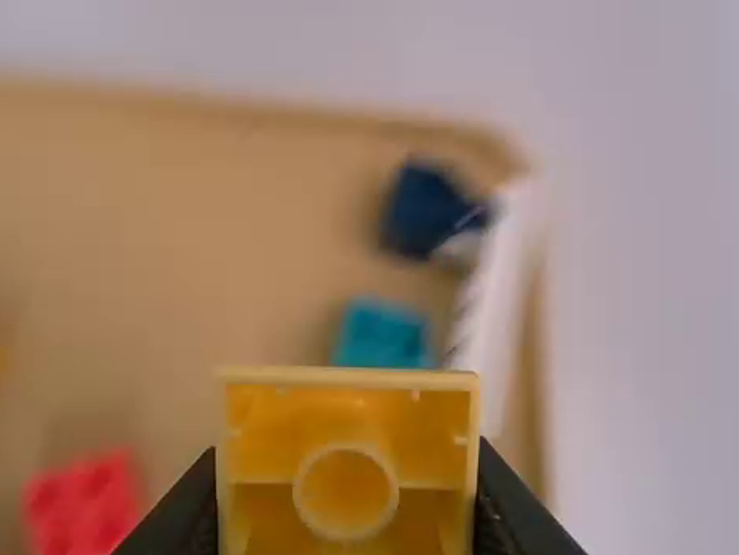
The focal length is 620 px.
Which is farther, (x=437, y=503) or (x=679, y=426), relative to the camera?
(x=679, y=426)

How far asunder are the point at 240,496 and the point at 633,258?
24.4 centimetres

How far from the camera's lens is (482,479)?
0.260 feet

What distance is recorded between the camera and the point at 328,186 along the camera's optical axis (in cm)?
26.3

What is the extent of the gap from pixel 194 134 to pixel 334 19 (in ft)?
0.28

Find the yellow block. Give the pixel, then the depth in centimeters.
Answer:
(347, 516), 7.8 centimeters

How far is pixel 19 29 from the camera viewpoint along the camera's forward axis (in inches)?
10.11

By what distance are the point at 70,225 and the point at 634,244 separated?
0.792 feet

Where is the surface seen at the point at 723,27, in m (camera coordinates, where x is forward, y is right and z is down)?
(0.321, 0.183, -0.129)

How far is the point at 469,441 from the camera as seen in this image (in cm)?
8.0

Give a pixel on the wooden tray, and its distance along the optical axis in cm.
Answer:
[216,231], 25.1 cm

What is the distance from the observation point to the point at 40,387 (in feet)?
0.74

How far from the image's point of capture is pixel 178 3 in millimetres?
272

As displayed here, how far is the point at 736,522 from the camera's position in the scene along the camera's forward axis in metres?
0.26

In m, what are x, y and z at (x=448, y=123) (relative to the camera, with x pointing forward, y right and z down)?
(0.276, 0.035, -0.069)

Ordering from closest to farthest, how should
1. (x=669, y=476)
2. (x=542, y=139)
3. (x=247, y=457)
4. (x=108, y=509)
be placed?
(x=247, y=457) → (x=108, y=509) → (x=669, y=476) → (x=542, y=139)

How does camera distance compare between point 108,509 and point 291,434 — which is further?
point 108,509

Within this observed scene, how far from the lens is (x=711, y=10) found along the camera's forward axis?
32.3cm

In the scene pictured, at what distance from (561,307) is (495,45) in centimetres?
12.8
